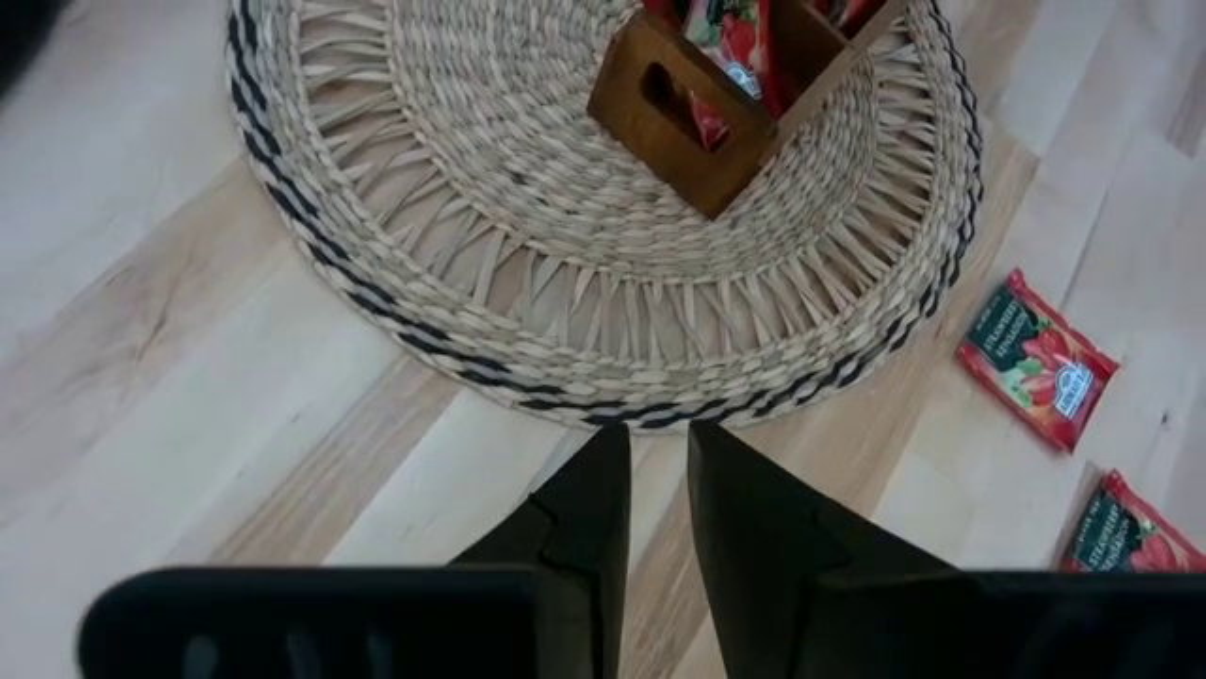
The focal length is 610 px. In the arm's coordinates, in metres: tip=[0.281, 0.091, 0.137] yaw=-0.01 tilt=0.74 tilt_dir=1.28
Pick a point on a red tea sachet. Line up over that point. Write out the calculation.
Red tea sachet: at (1031, 359)
Going straight down, the gripper lands at: (546, 519)
Gap right in the picture ≈ 0.239 m
Gap up in the picture ≈ 0.078 m
Picture right, in the arm's axes = (cos(yaw), sin(yaw)) = (cos(-0.01), sin(-0.01)) = (1.000, -0.010)
Picture up, in the arm's axes = (-sin(yaw), cos(yaw)) = (0.010, 1.000)
Move = gap right × picture right + gap up × picture up = 0.239 × (1.000, -0.010) + 0.078 × (0.010, 1.000) = (0.240, 0.076) m
Target = tip + move = (0.281, 0.091) + (0.240, 0.076) = (0.521, 0.167) m
Length of the move = √(0.240² + 0.076²) = 0.252 m
Lined up before moving (within 0.02 m)? 0.252 ≥ 0.02, so no
